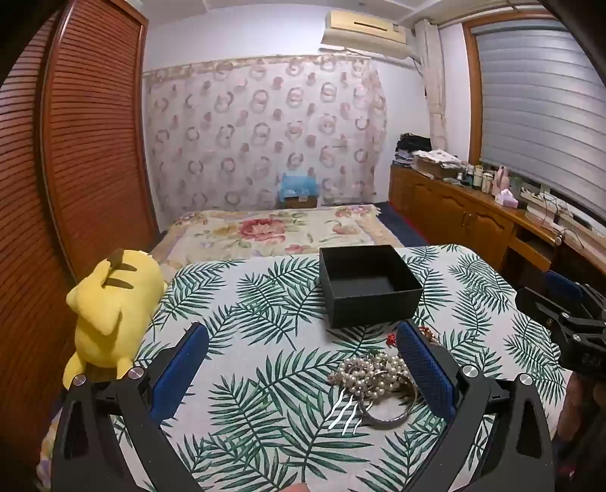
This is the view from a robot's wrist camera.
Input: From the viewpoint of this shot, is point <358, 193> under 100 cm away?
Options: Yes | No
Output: No
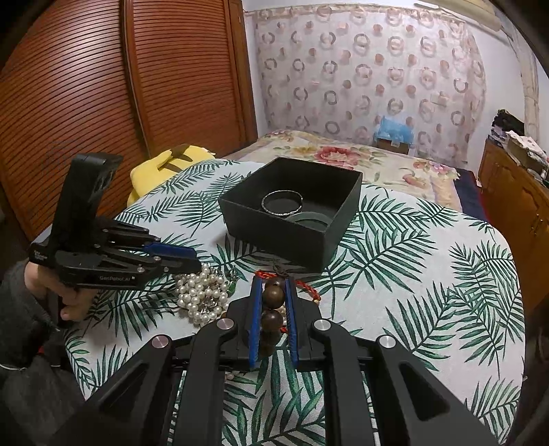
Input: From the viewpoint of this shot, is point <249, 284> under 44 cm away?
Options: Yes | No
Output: Yes
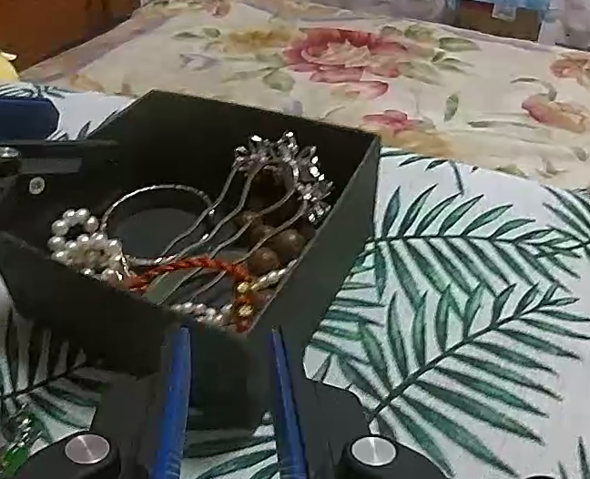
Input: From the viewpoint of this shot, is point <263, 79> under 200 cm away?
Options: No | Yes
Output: Yes
